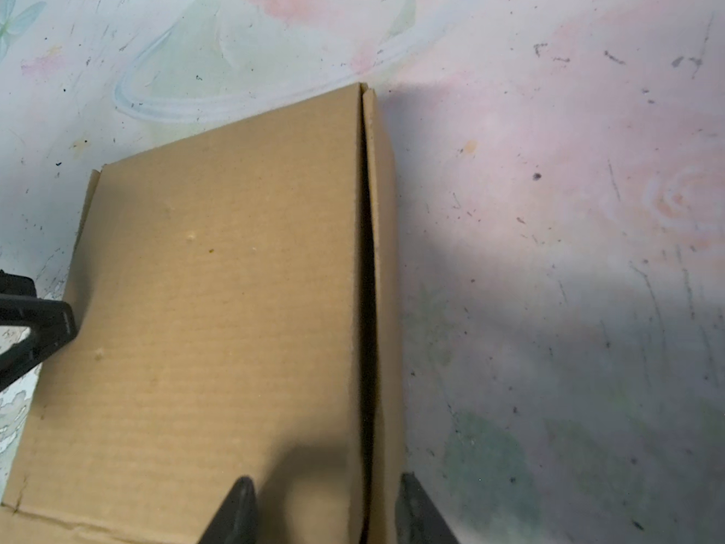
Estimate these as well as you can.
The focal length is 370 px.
Seen from the camera, of the point at x=327, y=468 and the point at x=63, y=451 the further one is the point at x=63, y=451.
From the lens, the point at x=676, y=103 is about seven inches away.
Of the point at x=113, y=91 and the point at x=239, y=176, the more distant from the viewpoint is the point at x=113, y=91.
